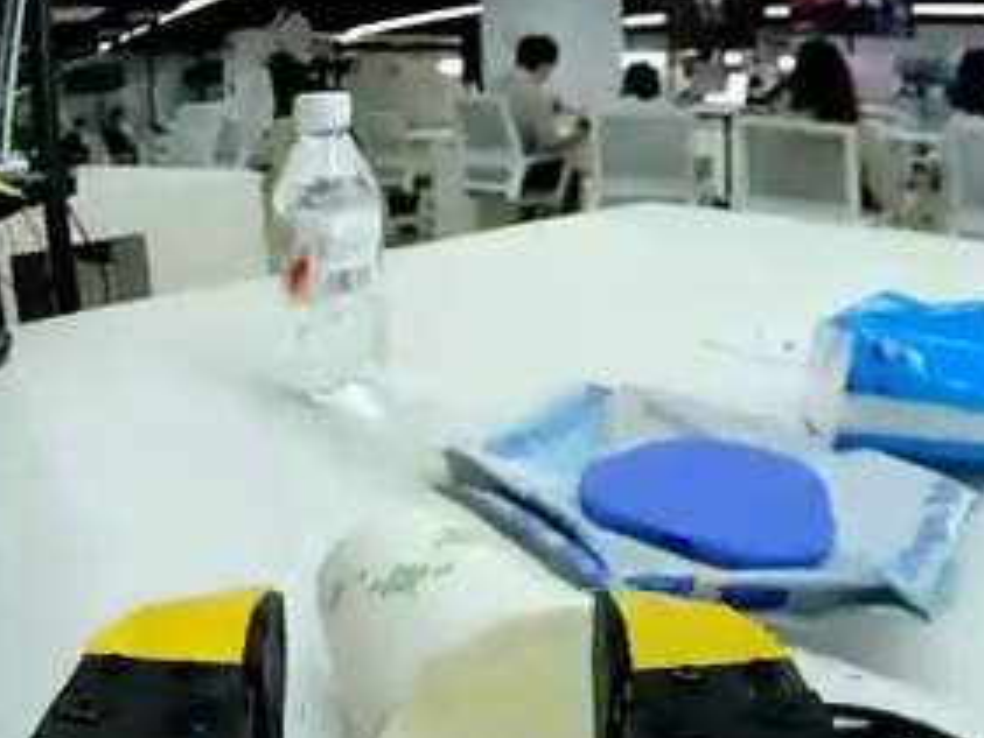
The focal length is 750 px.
Input: Seen from the camera, does reaching the bottle located at (323, 201) from its left put the hand between the blue tissue pack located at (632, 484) and the bottle located at (323, 201)?
Output: No
Input: If this photo were printed on thin paper and viewed through the back against a light, would the blue tissue pack appear to the right or left of the paper cup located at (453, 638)?
Output: Left
Input: With focus locked on the blue tissue pack, does the paper cup sit behind the focus or in front of the focus?
Output: In front of the focus
Input: If the paper cup and the bottle located at (323, 201) swapped places, would the paper cup end up closer to the camera than it is now?
Output: No
